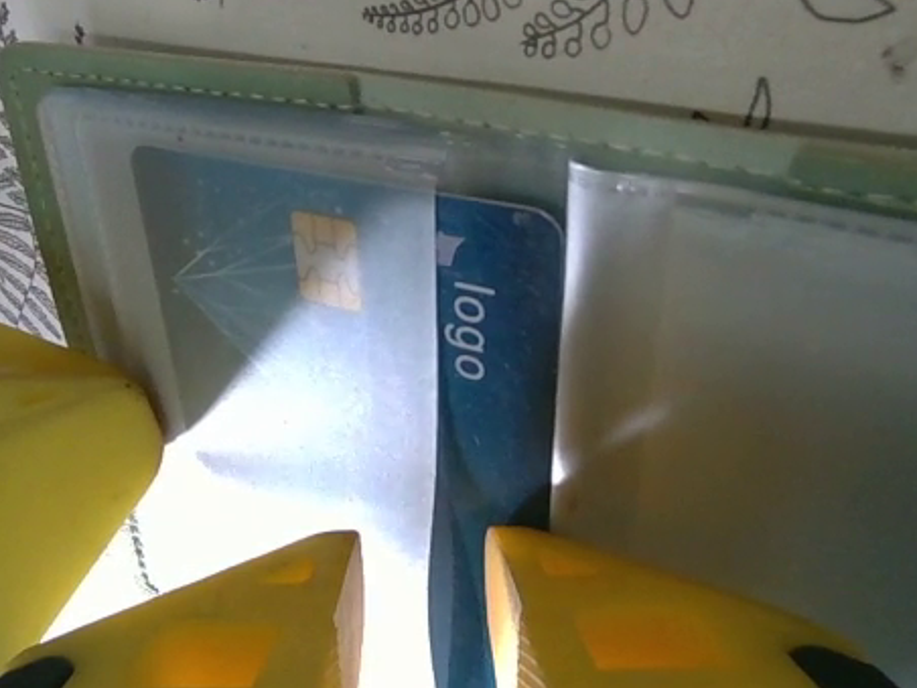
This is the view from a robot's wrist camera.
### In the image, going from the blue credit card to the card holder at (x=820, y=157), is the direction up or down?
up

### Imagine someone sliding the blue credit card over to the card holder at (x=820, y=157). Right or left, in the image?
right

